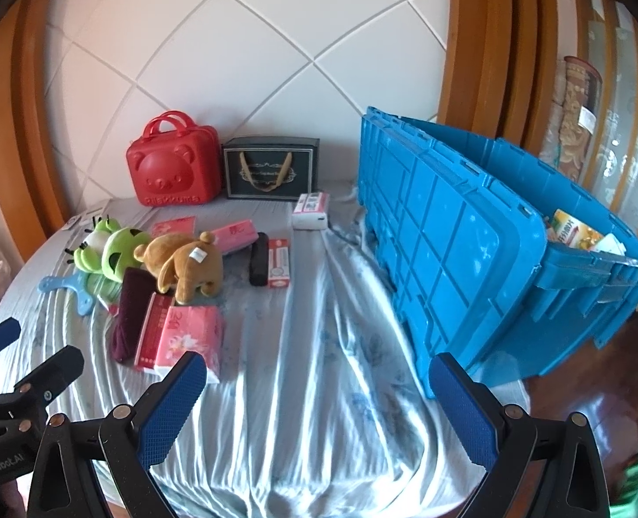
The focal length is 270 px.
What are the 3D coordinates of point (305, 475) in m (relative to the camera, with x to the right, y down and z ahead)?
(-0.016, 0.258, 0.248)

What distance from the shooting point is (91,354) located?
0.33 m

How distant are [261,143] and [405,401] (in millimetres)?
712

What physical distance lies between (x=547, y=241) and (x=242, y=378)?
0.38 metres

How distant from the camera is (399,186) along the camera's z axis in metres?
0.34

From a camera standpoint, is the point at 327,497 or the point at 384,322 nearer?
the point at 327,497

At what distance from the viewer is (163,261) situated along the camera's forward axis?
1.396 ft

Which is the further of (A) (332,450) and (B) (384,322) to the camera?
(B) (384,322)

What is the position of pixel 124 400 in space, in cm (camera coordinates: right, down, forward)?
(-29.1, 20.7, 28.5)

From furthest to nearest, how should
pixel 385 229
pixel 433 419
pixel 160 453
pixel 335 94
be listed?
pixel 335 94 > pixel 385 229 > pixel 433 419 > pixel 160 453

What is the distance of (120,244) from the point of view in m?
0.45

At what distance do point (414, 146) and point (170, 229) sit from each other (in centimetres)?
54.1

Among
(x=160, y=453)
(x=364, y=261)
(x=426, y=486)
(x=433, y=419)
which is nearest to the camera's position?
(x=160, y=453)

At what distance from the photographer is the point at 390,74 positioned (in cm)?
72.6

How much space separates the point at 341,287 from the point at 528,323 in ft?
1.16

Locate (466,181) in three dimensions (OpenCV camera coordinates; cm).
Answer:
(12.8, -6.9, 20.4)

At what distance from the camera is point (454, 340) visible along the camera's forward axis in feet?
0.70

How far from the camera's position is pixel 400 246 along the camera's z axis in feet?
1.14

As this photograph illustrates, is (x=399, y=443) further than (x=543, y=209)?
No

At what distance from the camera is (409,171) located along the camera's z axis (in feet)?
1.00

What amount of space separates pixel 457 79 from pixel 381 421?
3.086 ft

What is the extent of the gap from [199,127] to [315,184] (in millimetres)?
388

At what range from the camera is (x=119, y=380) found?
30.8cm
